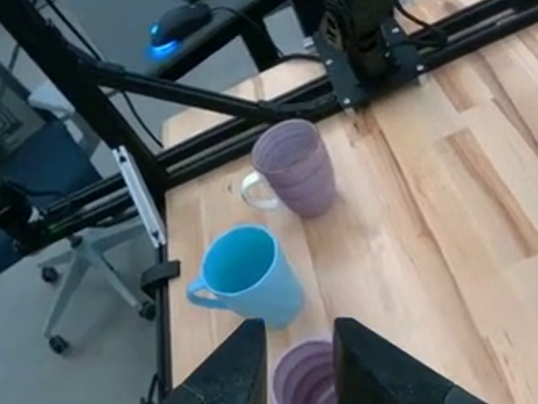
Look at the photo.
Q: Looking at the bright blue ceramic mug at pixel column 242, row 254, how wide is it?
A: The width across the bright blue ceramic mug at pixel column 242, row 254 works out to 11.1cm.
Q: quick check: the purple mug at pixel column 303, row 396 or the white handle at pixel column 264, row 203 closer to cam?
A: Checking the purple mug at pixel column 303, row 396 against the white handle at pixel column 264, row 203, the one with less depth is the purple mug.
Q: Looking at this photo, what's the depth of the bright blue ceramic mug at pixel column 242, row 254?
A: The distance between the lens and the bright blue ceramic mug at pixel column 242, row 254 is 59.1cm.
